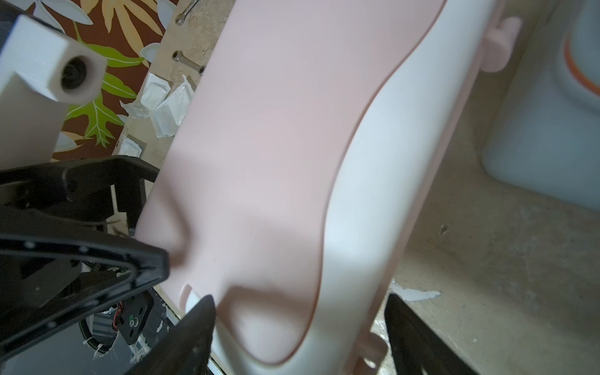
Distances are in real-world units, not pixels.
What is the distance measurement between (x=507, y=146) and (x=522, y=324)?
135 mm

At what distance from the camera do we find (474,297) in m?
0.176

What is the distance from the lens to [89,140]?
0.520m

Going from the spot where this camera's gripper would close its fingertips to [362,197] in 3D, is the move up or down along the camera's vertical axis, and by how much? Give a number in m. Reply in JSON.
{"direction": "up", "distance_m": 0.047}

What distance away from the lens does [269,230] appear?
9.3 centimetres

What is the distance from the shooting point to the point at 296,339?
8.2cm

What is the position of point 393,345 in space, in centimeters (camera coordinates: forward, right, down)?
(8.7, 3.9, 6.1)

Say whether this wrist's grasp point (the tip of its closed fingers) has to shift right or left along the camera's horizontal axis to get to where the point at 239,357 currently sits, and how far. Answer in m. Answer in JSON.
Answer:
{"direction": "left", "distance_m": 0.026}

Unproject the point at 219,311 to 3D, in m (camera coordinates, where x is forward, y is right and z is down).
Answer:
(0.100, -0.037, 0.055)

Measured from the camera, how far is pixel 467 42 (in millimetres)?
72

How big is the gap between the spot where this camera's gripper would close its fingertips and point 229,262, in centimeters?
3.8

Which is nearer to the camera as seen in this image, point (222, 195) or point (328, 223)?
point (328, 223)

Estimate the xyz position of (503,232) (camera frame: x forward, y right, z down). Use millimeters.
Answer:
(177, 173, 36)

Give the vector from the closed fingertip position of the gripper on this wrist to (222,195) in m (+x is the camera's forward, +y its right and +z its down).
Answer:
(0.013, -0.039, -0.046)

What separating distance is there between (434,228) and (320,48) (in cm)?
18.4

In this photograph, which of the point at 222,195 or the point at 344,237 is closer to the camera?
the point at 344,237

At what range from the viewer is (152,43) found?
1.863 ft

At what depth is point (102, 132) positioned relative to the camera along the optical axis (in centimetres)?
53.7

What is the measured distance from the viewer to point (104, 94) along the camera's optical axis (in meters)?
0.518

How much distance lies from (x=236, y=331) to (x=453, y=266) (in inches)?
7.47

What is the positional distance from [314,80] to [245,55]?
0.054 m

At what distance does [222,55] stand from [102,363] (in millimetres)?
505

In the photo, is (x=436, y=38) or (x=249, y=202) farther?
(x=249, y=202)

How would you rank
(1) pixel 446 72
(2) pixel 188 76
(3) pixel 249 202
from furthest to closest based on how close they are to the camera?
(2) pixel 188 76 > (3) pixel 249 202 > (1) pixel 446 72

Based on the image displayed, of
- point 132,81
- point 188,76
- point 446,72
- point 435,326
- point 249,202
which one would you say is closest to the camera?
point 446,72

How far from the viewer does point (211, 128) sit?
124 millimetres

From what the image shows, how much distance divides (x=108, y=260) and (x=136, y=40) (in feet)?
2.210
